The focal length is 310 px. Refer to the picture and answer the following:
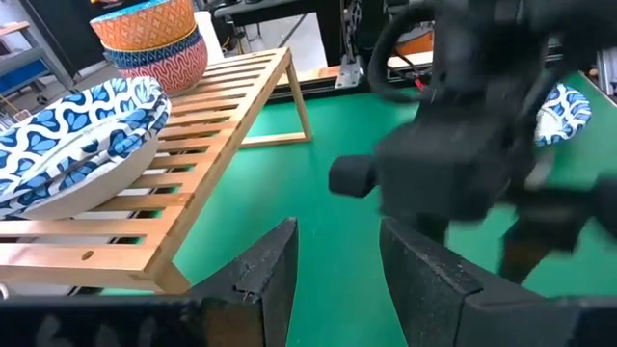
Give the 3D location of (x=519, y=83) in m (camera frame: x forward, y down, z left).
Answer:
(0.151, -0.045, -0.101)

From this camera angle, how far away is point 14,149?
267 mm

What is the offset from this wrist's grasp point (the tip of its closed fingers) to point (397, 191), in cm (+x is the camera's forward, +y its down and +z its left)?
(3.0, -1.2, -2.8)

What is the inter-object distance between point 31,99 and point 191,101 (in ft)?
16.389

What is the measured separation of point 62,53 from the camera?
15.327ft

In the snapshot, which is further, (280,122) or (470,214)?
(280,122)

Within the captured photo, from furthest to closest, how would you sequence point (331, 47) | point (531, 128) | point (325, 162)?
point (331, 47)
point (325, 162)
point (531, 128)

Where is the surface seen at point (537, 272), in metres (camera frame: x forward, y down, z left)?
(0.308, 0.096, -0.225)

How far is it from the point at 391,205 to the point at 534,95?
93mm

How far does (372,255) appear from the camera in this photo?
0.369 meters

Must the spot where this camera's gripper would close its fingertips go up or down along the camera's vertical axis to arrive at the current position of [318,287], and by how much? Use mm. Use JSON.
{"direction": "down", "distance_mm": 108}

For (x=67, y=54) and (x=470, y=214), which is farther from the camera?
(x=67, y=54)

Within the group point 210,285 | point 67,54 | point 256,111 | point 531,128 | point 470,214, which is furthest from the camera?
point 67,54

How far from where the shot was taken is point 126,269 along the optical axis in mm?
202

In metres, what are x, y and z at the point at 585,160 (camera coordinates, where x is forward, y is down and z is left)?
(0.405, -0.020, -0.359)

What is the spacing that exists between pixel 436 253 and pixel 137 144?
234 mm

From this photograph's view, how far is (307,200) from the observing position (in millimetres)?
472

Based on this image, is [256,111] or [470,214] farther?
[256,111]

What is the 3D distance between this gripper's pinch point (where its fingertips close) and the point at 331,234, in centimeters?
30.5

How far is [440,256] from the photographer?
75 mm

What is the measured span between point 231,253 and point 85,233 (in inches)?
8.12

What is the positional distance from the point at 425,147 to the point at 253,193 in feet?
1.333

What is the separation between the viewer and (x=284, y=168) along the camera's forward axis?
54.7 cm

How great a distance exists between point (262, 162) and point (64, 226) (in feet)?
1.156

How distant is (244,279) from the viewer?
64mm

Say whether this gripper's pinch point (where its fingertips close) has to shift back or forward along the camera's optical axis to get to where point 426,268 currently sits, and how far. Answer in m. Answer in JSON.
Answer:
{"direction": "back", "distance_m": 0.038}

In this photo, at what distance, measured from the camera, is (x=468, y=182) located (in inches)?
4.78
